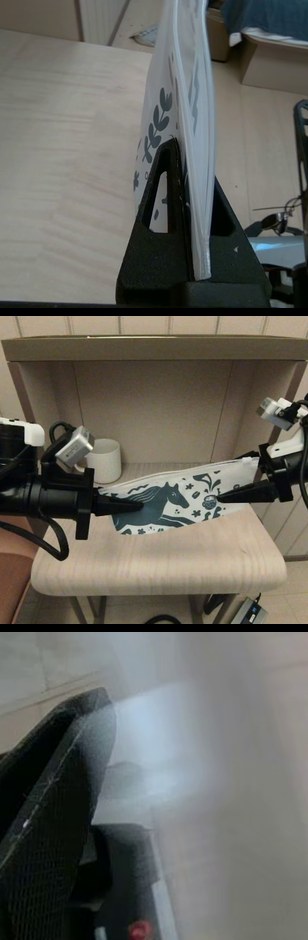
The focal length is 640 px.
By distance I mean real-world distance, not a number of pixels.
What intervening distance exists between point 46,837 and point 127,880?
2.507 ft

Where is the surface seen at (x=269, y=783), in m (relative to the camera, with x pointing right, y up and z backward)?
(0.047, 0.001, -0.261)

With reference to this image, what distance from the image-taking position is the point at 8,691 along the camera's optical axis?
1.337m

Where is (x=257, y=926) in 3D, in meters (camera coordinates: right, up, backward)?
(0.040, -0.053, -0.245)

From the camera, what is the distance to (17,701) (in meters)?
1.322

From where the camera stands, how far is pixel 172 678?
0.294 meters

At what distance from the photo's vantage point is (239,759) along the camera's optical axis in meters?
0.269

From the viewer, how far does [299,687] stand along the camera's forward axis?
0.886 feet

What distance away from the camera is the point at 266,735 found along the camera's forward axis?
0.268 metres

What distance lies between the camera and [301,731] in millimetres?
263

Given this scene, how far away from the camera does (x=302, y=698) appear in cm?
26.8

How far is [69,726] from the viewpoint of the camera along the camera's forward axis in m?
0.112

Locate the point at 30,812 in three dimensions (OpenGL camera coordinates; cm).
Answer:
(-1.6, -0.4, -9.6)

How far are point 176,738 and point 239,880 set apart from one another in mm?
69
